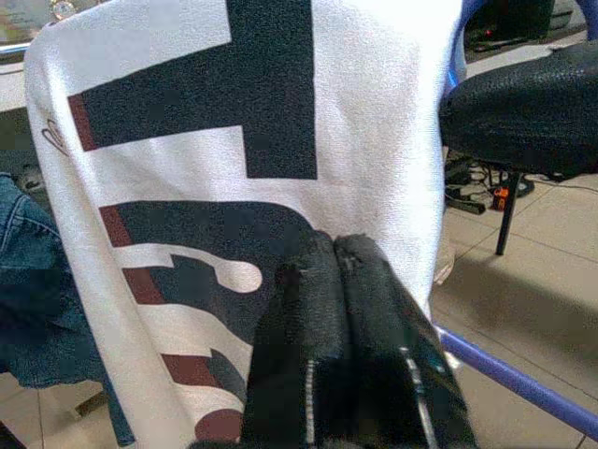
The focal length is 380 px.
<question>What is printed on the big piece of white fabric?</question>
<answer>Bold dark shapes with reddish-brown edges</answer>
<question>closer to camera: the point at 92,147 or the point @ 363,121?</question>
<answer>the point @ 363,121</answer>
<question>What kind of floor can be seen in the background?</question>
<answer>The floor is covered in pale beige tiles.</answer>
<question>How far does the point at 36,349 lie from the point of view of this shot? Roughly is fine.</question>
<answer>51 cm</answer>
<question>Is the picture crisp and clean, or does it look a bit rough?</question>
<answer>It looks a bit rough, with visible grain and soft detail.</answer>
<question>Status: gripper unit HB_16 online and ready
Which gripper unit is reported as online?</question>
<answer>HB_16</answer>
